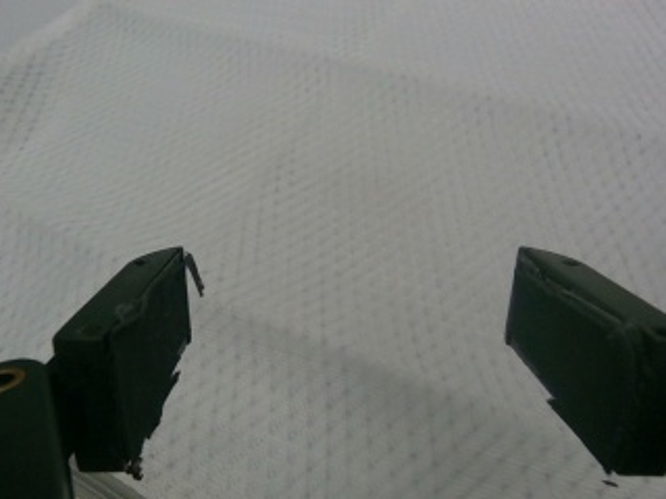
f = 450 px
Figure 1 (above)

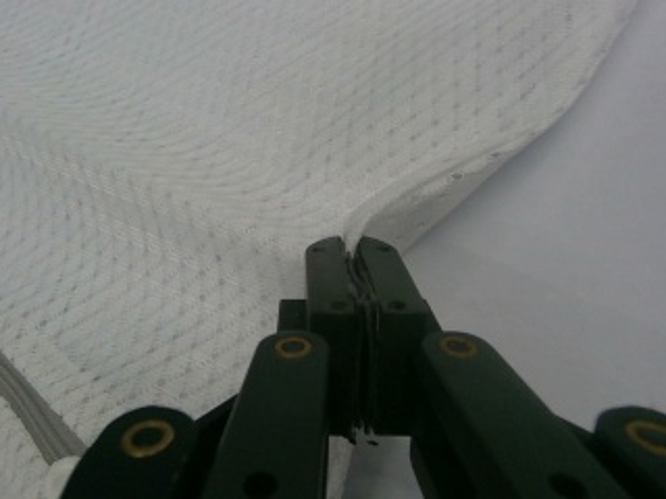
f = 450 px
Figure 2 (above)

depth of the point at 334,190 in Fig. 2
13.9 centimetres
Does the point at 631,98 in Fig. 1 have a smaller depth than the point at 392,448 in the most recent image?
no
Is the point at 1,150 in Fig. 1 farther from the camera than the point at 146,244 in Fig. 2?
yes
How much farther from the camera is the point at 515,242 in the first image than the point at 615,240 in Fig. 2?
6.9 centimetres
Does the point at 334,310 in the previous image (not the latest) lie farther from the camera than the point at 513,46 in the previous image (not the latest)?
no
